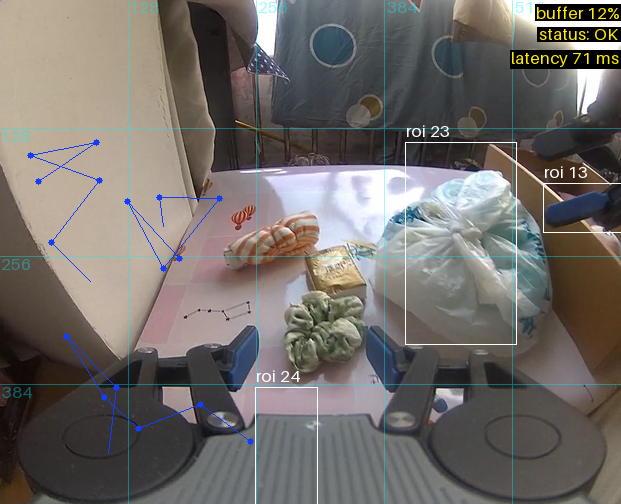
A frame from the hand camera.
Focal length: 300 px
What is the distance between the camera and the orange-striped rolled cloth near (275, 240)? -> roughly 0.374 meters
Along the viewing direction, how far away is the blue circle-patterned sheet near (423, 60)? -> roughly 1.136 meters
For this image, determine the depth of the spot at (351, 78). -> roughly 1.237 meters
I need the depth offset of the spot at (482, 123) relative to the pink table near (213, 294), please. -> roughly 0.925 meters
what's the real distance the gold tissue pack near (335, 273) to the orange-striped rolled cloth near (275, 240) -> roughly 0.091 meters
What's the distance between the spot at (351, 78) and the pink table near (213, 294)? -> roughly 1.281 meters
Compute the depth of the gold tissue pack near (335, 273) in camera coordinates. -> roughly 0.334 meters
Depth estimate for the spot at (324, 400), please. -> roughly 0.242 meters
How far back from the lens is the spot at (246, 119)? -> roughly 1.485 meters
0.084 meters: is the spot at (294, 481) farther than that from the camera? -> nope
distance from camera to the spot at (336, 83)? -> roughly 1.259 meters
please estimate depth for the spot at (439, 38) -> roughly 1.044 meters
